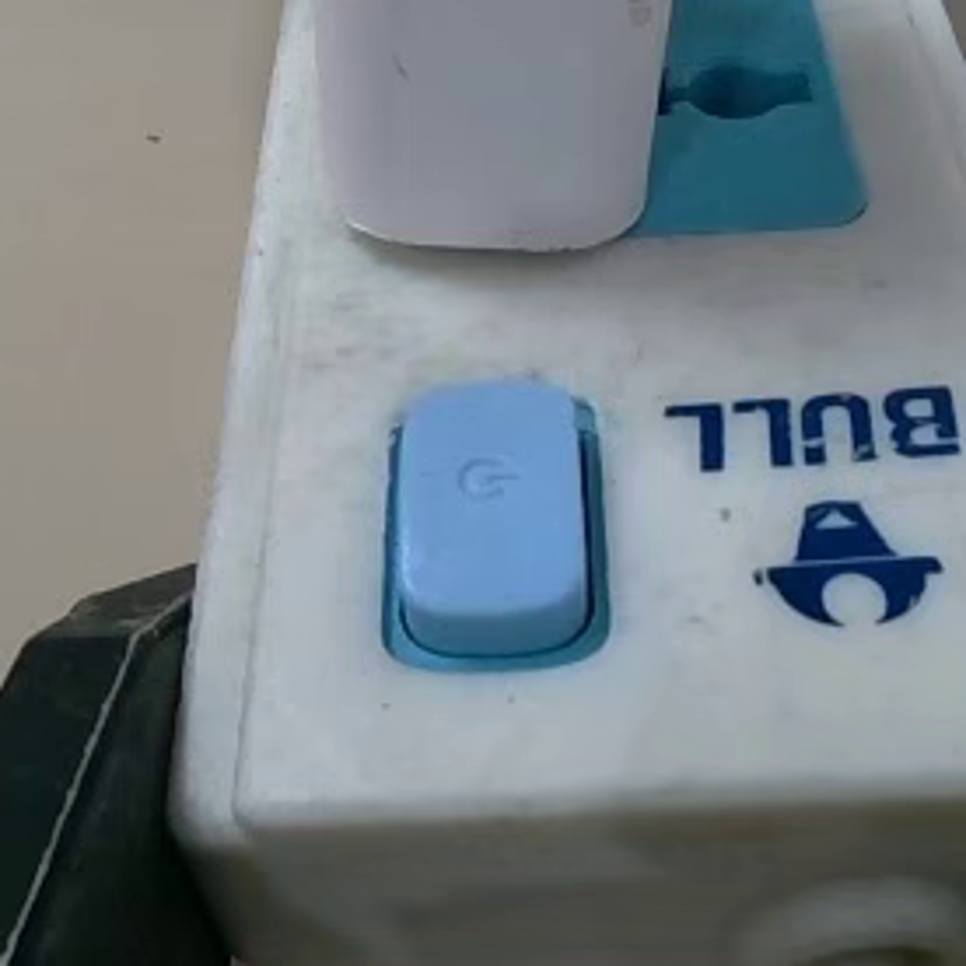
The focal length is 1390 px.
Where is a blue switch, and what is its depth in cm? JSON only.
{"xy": [491, 512], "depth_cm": 7.9}
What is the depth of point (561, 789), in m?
0.07
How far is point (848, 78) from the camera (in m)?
0.11
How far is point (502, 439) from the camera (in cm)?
8.3
